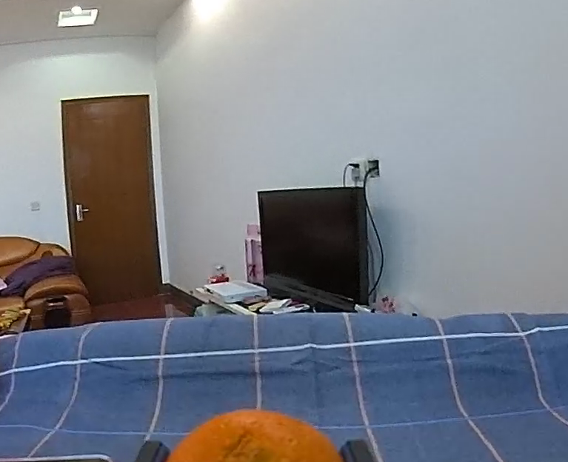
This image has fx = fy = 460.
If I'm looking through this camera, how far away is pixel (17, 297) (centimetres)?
284
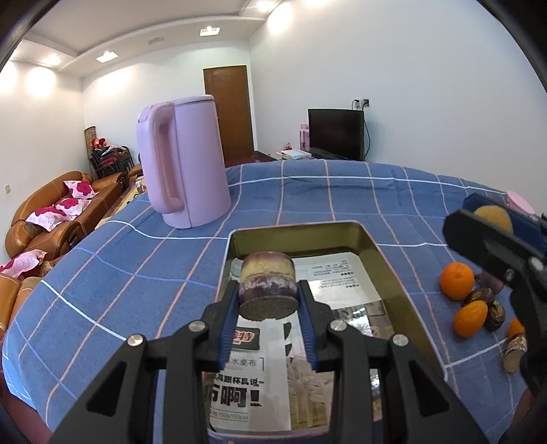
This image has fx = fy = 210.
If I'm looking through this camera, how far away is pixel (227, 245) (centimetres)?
20
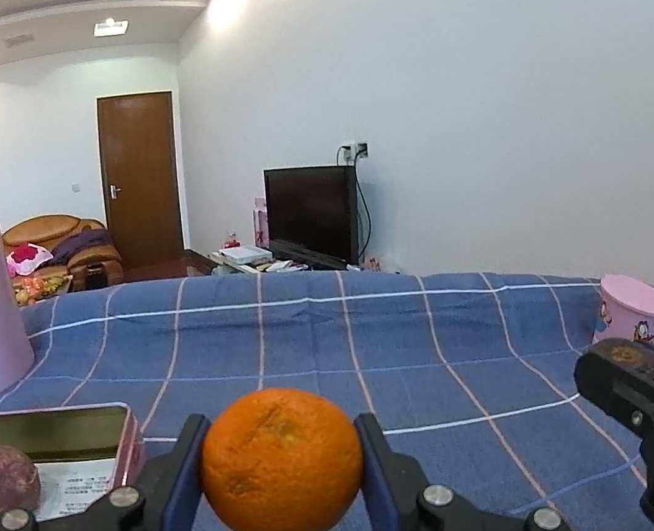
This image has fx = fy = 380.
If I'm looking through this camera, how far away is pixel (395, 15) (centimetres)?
134
